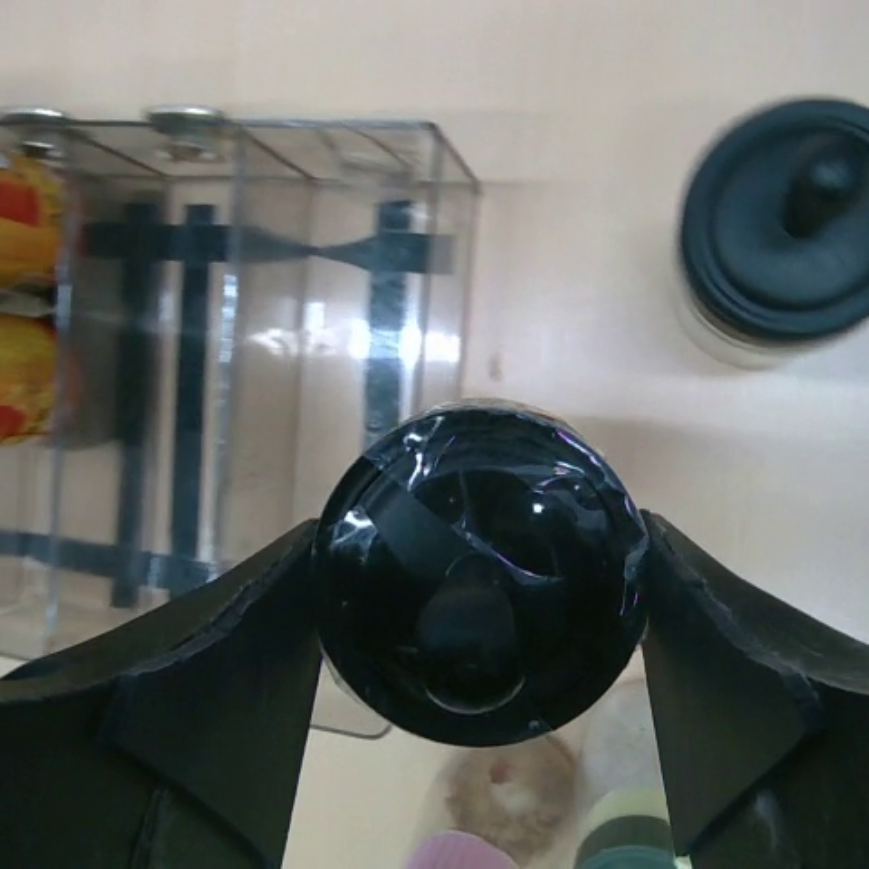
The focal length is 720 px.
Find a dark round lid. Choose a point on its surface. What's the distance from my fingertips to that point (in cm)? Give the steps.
Where the fingertips would meet: at (485, 532), depth ≈ 14.9 cm
Dark round lid: at (810, 200), depth ≈ 14.8 cm
Ahead = object depth - fingertip depth = 14.8 - 14.9 = -0.1 cm
Right of the fingertips ≈ 6.8 cm
Down from the fingertips ≈ -6.9 cm
Distance = √(ahead² + right² + down²) = √((-0.1)² + 6.8² + (-6.9)²) = 9.7 cm
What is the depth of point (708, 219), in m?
0.185
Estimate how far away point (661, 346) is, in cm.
29.4
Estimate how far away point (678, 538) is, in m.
0.126
